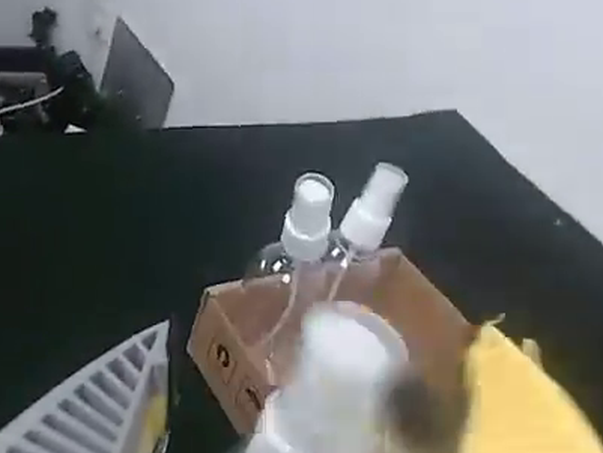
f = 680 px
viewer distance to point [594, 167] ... 701 mm
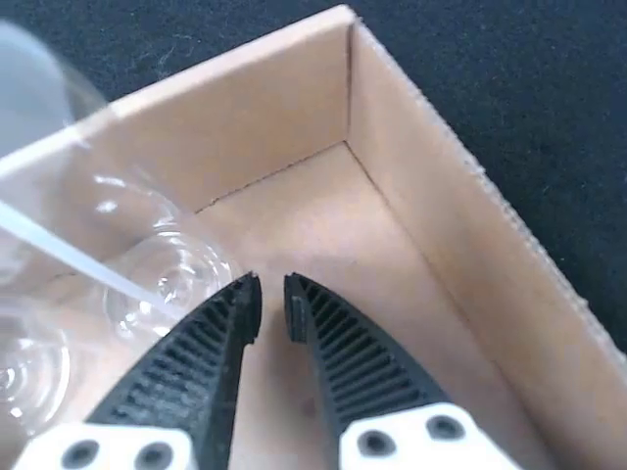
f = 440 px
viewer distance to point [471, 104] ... 164 mm
